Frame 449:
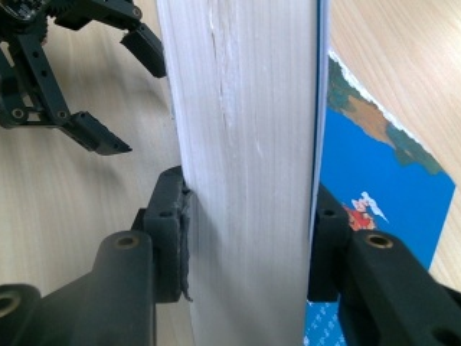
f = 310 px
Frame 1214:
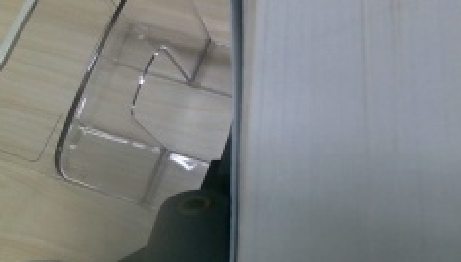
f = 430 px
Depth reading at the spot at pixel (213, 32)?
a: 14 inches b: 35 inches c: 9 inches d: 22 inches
a
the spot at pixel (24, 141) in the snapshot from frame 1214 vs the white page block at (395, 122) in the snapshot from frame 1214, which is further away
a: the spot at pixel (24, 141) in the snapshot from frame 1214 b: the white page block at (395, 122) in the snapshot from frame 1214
a
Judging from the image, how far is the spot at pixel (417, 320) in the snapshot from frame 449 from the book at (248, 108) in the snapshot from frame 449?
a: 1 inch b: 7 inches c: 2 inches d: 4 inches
c
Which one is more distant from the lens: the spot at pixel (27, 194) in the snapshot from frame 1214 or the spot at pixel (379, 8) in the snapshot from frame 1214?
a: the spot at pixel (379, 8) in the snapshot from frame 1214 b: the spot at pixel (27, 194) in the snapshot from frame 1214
b
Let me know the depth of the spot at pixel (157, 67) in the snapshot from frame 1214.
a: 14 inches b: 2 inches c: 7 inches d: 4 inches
a
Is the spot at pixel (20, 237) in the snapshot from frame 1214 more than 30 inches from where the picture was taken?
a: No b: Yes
a
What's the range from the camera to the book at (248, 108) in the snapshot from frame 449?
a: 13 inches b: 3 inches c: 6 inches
b
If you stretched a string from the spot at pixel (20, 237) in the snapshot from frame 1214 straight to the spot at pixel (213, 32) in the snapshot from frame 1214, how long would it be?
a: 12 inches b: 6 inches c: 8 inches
c
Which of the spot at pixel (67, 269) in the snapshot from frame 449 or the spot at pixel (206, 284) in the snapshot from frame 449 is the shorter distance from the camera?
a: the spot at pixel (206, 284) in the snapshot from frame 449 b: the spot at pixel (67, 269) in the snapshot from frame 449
a
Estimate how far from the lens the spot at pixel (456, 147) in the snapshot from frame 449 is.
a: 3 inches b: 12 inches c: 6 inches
b
